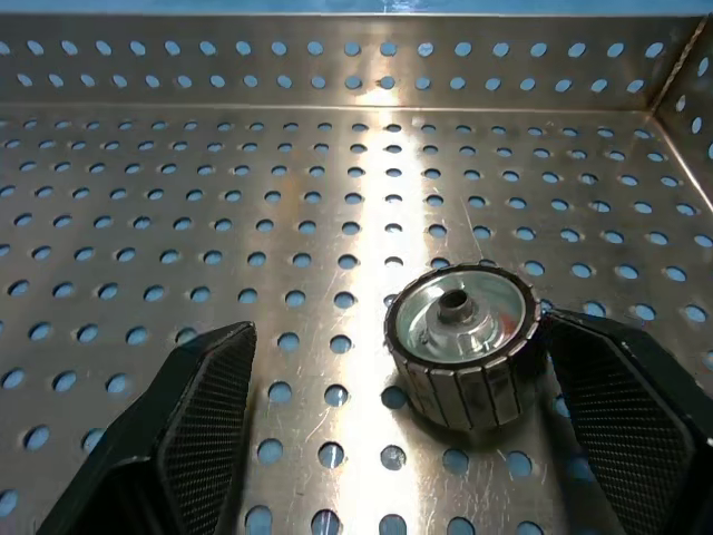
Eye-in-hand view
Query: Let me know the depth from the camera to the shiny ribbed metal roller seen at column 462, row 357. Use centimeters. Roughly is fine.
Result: 9 cm
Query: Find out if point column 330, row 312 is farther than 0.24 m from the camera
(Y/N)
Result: N
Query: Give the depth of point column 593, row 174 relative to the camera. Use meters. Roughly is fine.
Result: 0.17 m
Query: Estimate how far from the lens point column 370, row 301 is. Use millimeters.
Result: 137 mm
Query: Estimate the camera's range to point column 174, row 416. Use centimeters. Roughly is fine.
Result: 6 cm
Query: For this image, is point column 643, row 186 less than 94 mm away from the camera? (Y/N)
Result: N
